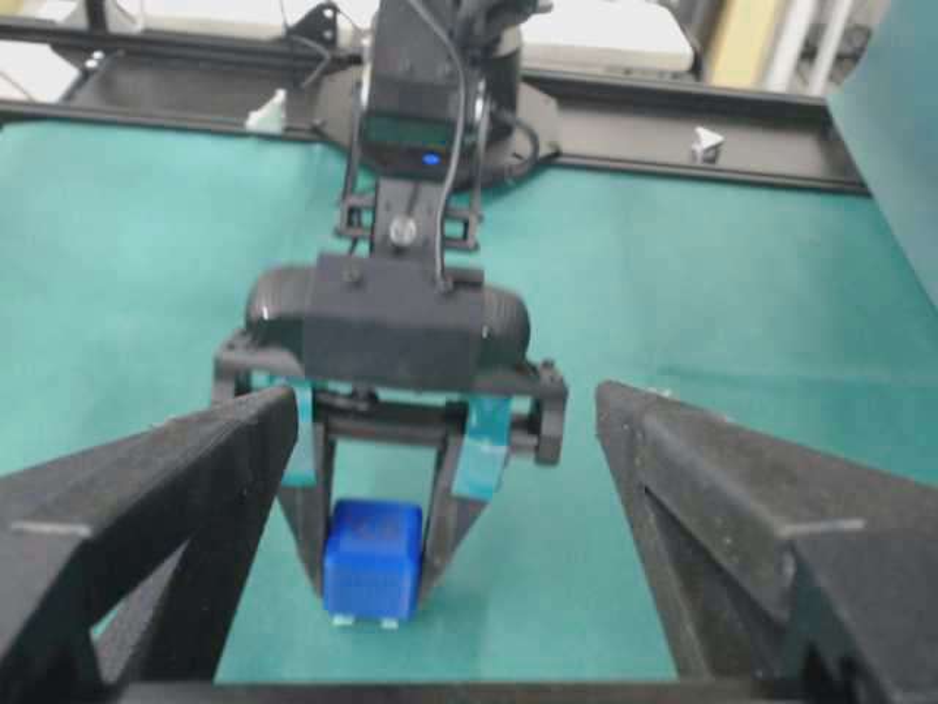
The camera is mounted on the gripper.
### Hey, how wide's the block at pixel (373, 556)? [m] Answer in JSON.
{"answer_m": 0.036}

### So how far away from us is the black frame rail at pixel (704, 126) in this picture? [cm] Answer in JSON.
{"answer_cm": 82.7}

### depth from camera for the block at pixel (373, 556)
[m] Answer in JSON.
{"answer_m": 0.355}

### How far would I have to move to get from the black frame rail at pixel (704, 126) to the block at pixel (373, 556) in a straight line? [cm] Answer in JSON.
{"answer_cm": 59.9}

